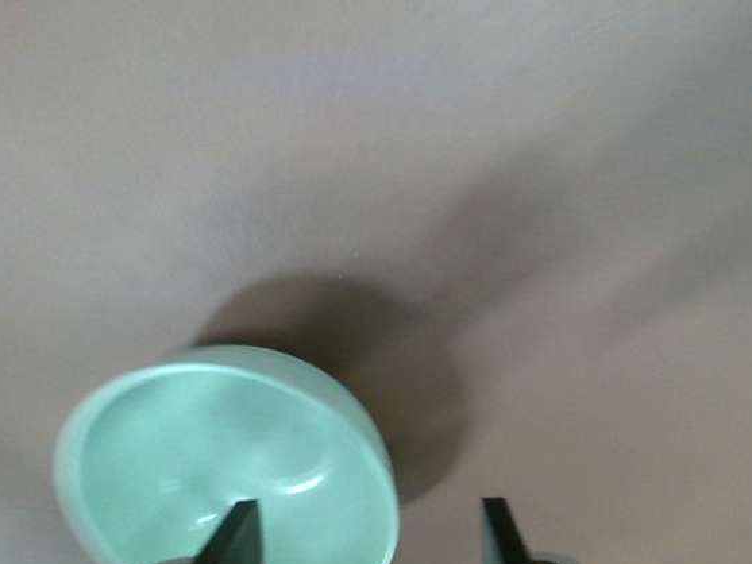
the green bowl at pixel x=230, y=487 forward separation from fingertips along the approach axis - 0.093 meters
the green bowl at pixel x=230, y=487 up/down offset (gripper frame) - down 0.032 meters
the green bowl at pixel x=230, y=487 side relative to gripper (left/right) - left
